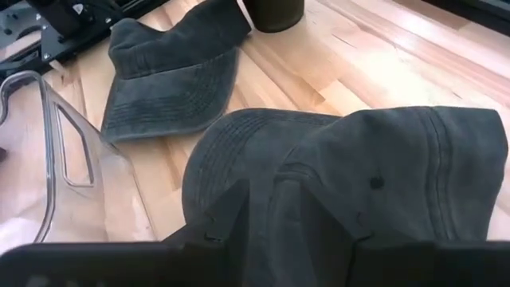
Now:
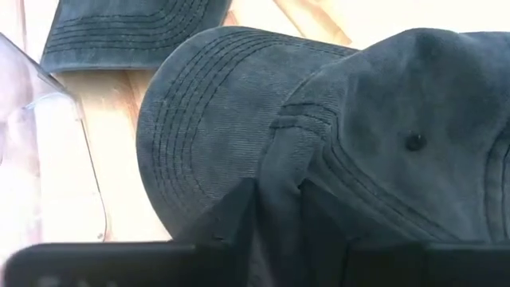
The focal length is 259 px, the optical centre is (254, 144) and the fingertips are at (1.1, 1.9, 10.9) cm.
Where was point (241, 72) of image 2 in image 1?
[251, 145]
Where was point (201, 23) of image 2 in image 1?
[215, 96]
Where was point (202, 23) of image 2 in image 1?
[216, 96]
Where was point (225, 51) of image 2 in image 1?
[239, 130]
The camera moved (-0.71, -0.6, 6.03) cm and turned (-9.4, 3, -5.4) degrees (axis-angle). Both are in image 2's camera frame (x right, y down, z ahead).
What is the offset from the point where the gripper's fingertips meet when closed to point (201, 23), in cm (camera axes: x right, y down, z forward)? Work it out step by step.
Same point in image 1: (215, 96)
Lens distortion: small, but the shift is too small to rely on once the turn is undone
Depth by eye: about 18.5 cm
Right of the camera = (x - centre x) * depth / focal length = (201 - 254) * 18.5 / 259 = -3.8 cm
Down from the camera = (y - centre y) * depth / focal length = (23 - 144) * 18.5 / 259 = -8.6 cm
Offset = (right, down, depth) - fingertips = (-3.8, -8.6, 18.5) - (1.1, 1.9, 10.9) = (-4.9, -10.5, 7.6) cm
Would closing now pinch that exact spot? no
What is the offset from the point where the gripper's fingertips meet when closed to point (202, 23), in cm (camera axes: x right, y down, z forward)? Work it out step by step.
Same point in image 1: (216, 96)
Lens distortion: small, but the shift is too small to rely on once the turn is undone
Depth by eye: about 18.5 cm
Right of the camera = (x - centre x) * depth / focal length = (202 - 254) * 18.5 / 259 = -3.7 cm
Down from the camera = (y - centre y) * depth / focal length = (23 - 144) * 18.5 / 259 = -8.6 cm
Offset = (right, down, depth) - fingertips = (-3.7, -8.6, 18.5) - (1.1, 1.9, 10.9) = (-4.8, -10.5, 7.6) cm
Would closing now pinch that exact spot? no
